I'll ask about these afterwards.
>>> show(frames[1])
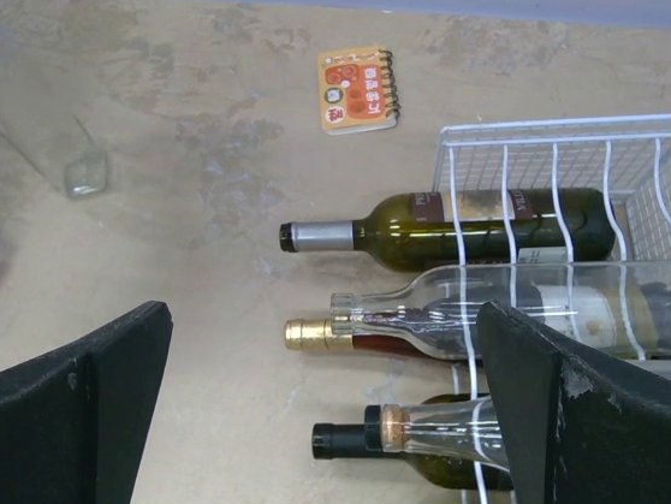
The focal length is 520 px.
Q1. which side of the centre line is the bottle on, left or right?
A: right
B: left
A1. A

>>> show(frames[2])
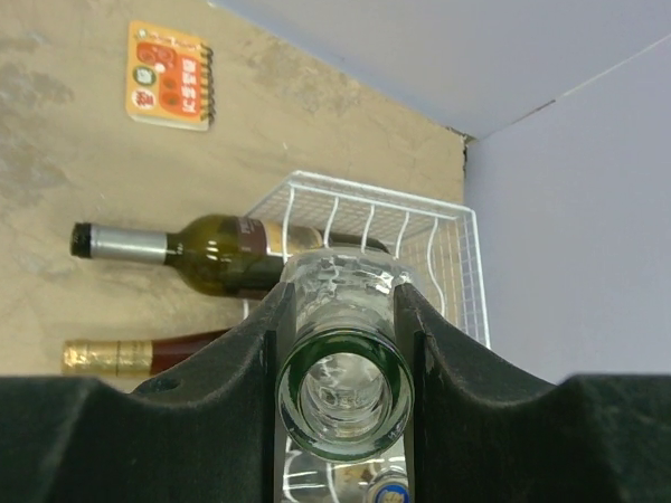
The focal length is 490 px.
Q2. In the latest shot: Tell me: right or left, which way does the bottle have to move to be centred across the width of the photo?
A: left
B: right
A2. B

